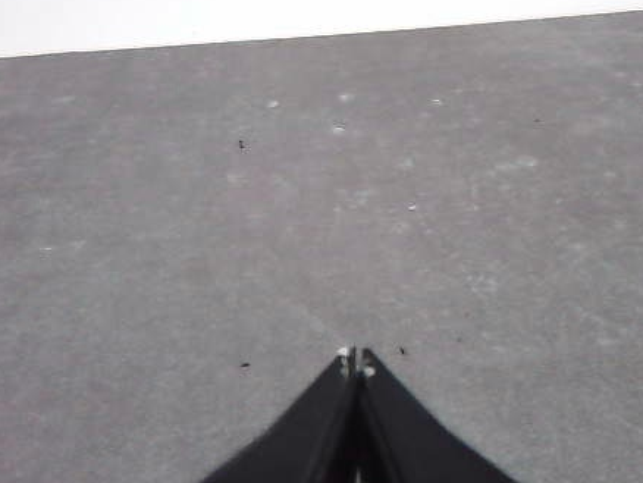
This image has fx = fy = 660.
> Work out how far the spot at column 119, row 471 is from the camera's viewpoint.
approximately 26.3 cm
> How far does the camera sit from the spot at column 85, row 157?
approximately 50.6 cm
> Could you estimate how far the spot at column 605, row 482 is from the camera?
approximately 24.5 cm
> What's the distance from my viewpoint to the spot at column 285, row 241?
approximately 39.6 cm
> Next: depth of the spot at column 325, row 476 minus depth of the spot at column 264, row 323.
approximately -24.0 cm
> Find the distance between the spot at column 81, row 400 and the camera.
approximately 29.7 cm
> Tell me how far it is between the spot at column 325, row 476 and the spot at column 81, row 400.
approximately 23.2 cm
